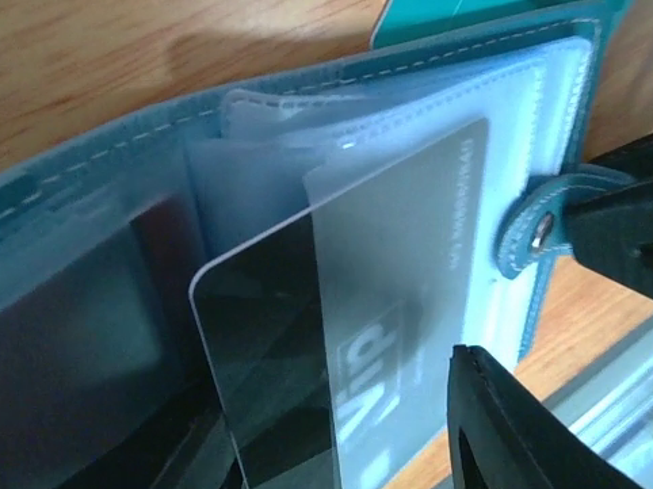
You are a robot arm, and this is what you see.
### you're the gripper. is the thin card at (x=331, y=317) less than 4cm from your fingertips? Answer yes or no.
Yes

